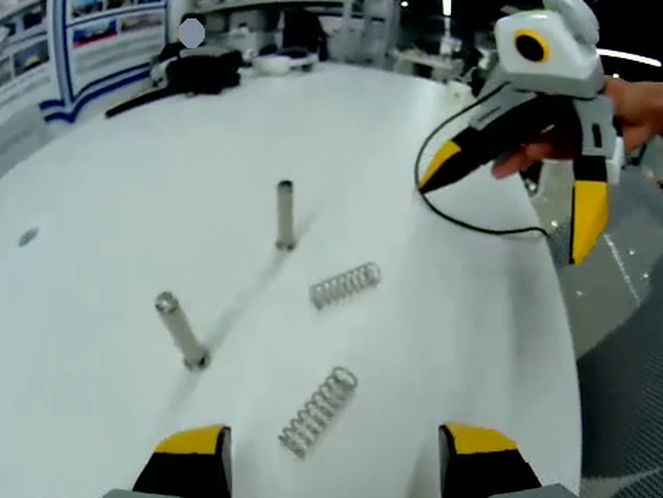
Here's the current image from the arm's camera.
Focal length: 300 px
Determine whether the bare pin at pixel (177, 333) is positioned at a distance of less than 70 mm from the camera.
No
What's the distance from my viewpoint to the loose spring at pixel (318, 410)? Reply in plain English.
In this image, the depth of the loose spring at pixel (318, 410) is roughly 144 mm.
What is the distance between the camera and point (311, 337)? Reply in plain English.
In camera coordinates, point (311, 337) has a depth of 181 mm.
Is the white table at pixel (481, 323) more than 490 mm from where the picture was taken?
No
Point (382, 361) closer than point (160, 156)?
Yes
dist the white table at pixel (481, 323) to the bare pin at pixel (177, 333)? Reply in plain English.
The straight-line distance between the white table at pixel (481, 323) and the bare pin at pixel (177, 333) is 201 mm.
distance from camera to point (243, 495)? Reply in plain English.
From the viewpoint of this photo, point (243, 495) is 104 mm away.
